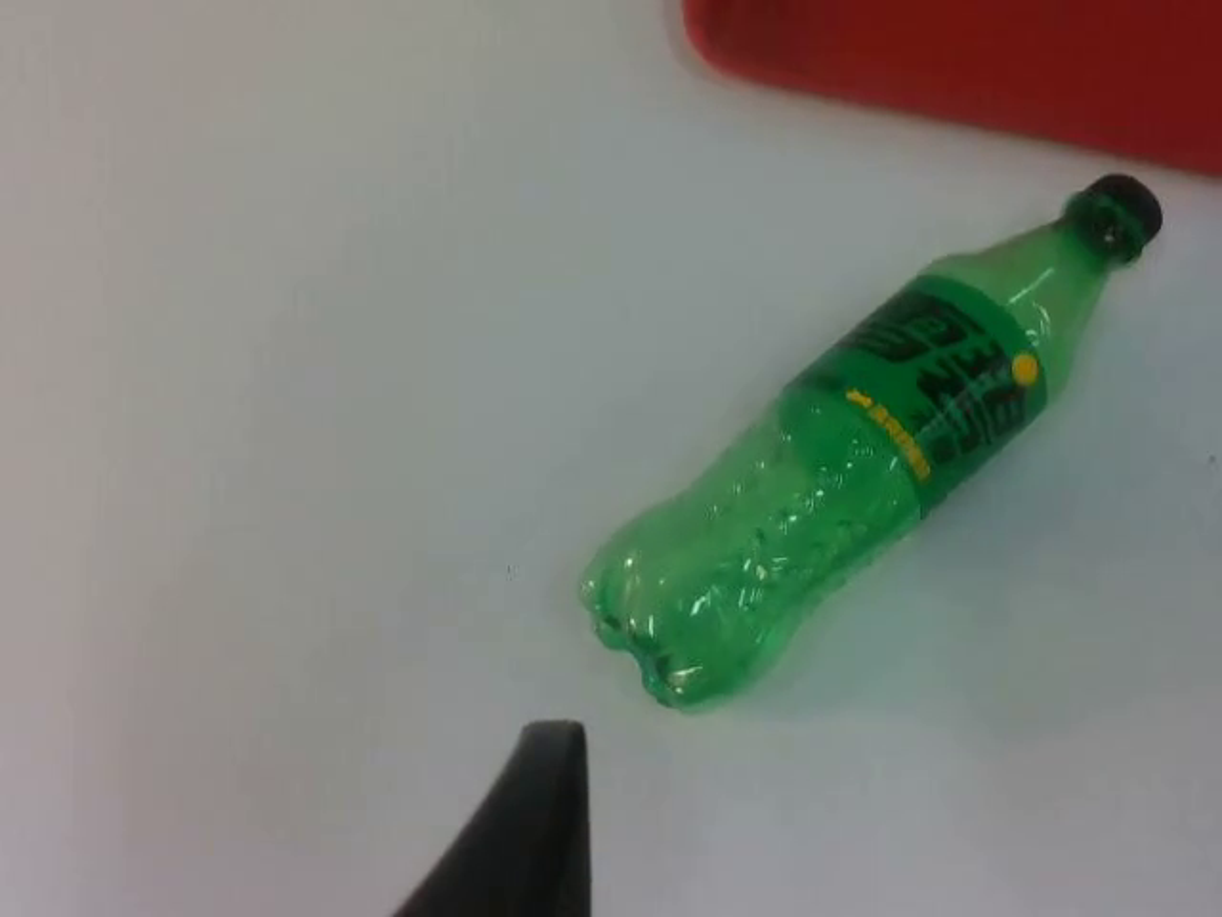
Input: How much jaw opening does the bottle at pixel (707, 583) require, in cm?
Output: 5.7 centimeters
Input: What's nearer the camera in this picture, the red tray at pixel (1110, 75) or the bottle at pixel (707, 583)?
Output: the bottle
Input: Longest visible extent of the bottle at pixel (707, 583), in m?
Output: 0.236 meters
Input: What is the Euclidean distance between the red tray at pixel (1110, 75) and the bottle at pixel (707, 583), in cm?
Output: 28.1 centimeters
